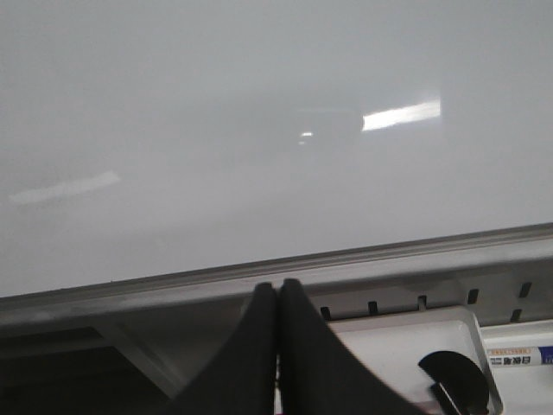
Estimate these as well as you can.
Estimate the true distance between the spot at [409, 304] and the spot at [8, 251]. ~29.9 centimetres
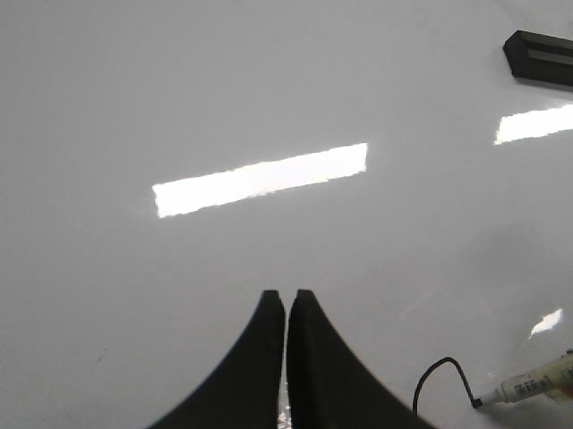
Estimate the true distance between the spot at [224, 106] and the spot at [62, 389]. ~25.7 centimetres
